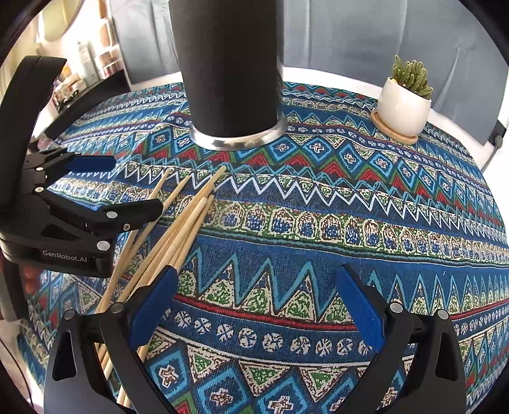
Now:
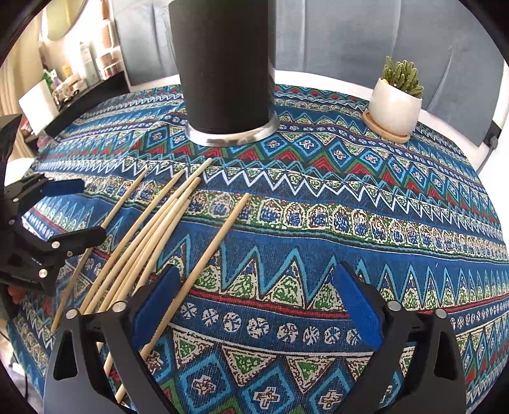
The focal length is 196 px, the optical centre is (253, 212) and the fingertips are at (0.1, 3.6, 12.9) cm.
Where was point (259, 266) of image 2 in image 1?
[273, 280]
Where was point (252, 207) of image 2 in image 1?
[264, 217]
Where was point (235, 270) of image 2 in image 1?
[249, 284]
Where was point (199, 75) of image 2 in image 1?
[204, 74]
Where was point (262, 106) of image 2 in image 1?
[271, 107]
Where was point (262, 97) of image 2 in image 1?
[271, 96]
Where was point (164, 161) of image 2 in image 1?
[169, 166]
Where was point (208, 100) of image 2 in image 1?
[213, 102]
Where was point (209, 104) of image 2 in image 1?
[214, 106]
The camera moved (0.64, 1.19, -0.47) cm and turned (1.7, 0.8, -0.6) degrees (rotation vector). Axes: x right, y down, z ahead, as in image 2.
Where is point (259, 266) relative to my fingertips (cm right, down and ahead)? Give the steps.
In image 1: (273, 280)
Lens distortion: small
With the camera's turn undone = (273, 280) rotated by (-1.7, -0.8, 0.6) degrees = (270, 287)
Disparity in y = 287 - 266 = 21 px
Pixels from centre = 287 - 212 = 75 px
Depth = (focal length × move down - pixels from centre × move ahead) / disparity = (196 × 1.19 - 75 × (-0.47)) / 21 = (233.24 - (-35.25)) / 21 = 268.49 / 21 = 12.8 cm
Right of the camera ≈ 0.4 cm
Down from the camera ≈ 3.7 cm
From the fingertips = (right, down, depth) - fingertips = (0.4, 3.7, 12.8) - (0.1, 3.6, 12.9) = (0.3, 0.1, -0.1) cm
Is that point where the fingertips would close? yes
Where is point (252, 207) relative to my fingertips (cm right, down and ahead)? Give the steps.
In image 1: (264, 217)
Lens distortion: small
With the camera's turn undone = (264, 217) rotated by (-1.7, -0.8, 0.6) degrees = (261, 223)
Disparity in y = 223 - 207 = 16 px
Pixels from centre = 223 - 212 = 11 px
Depth = (focal length × move down - pixels from centre × move ahead) / disparity = (196 × 1.19 - 11 × (-0.47)) / 16 = (233.24 - (-5.17)) / 16 = 238.41 / 16 = 14.9 cm
Right of the camera = (x - centre x) × depth / focal length = (252 - 253) × 14.9 / 196 = -0.1 cm
Down from the camera = (y - centre y) × depth / focal length = (207 - 212) × 14.9 / 196 = -0.4 cm
From the fingertips = (right, down, depth) - fingertips = (-0.1, -0.4, 14.9) - (0.1, 3.6, 12.9) = (-0.2, -4.0, 2.0) cm
Is that point where the fingertips would close? no
